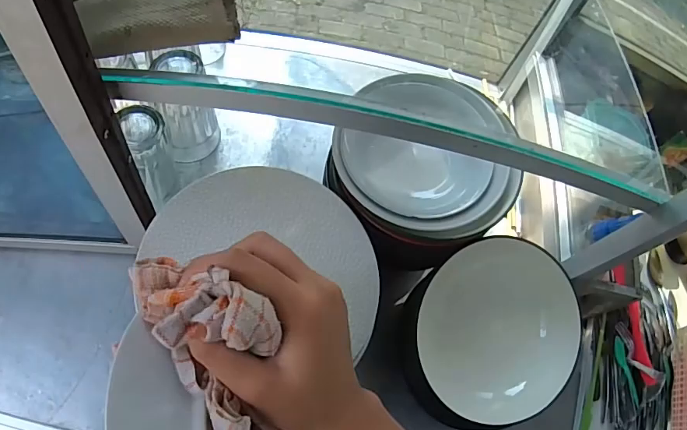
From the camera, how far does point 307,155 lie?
585mm

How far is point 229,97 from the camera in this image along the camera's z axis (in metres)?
0.289

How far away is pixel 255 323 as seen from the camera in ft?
0.643

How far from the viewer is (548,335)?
0.442 meters

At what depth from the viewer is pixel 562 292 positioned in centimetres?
45.3

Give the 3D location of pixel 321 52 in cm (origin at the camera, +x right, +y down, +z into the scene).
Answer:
(-2.6, -23.8, 67.6)

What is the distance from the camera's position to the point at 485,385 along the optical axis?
428mm

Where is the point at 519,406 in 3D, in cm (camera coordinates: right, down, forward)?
(17.8, 17.7, 42.2)

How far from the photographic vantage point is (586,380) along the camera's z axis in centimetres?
53.8

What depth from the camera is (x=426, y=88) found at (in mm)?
457

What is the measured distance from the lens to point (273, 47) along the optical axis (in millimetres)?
648
